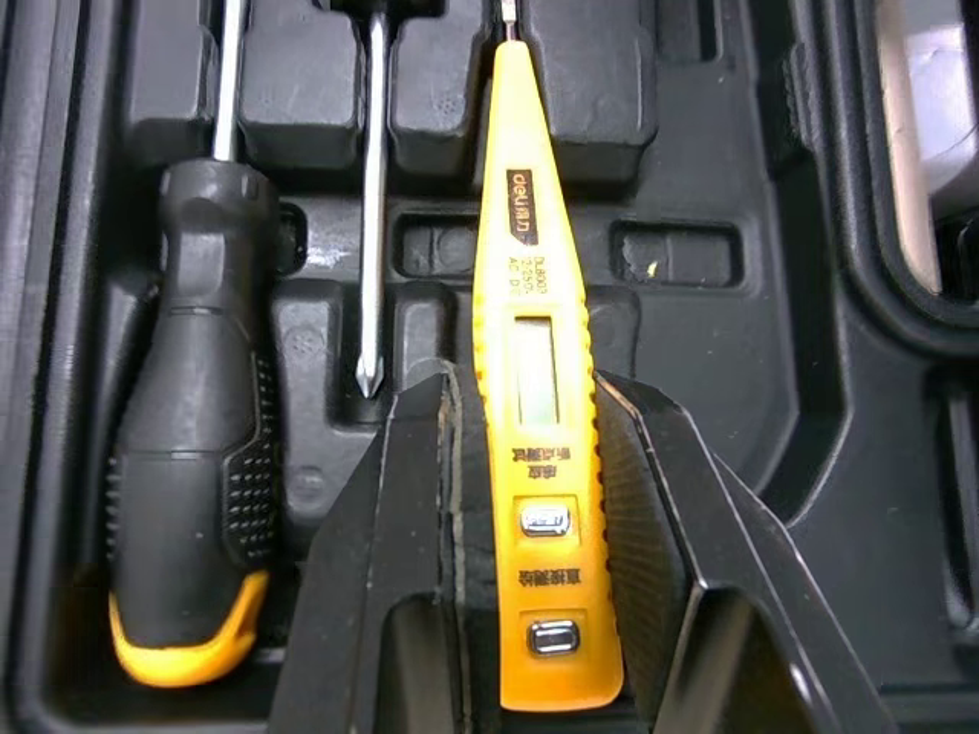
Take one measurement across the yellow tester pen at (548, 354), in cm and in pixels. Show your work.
Physical size: about 1.8 cm
Endpoints: (474, 360), (589, 351)
Apparent size = sqrt((589 - 474)^2 + (360 - 351)^2) = 115 px
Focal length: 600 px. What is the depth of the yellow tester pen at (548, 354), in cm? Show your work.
Depth = focal length * physical size / apparent size = 600 * 1.8 / 115 = 9.4 cm
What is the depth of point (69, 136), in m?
0.11
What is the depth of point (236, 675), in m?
0.10
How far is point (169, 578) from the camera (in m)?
0.10
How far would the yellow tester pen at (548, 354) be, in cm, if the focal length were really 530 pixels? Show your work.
Depth = focal length * physical size / apparent size = 530 * 1.8 / 115 = 8.3 cm
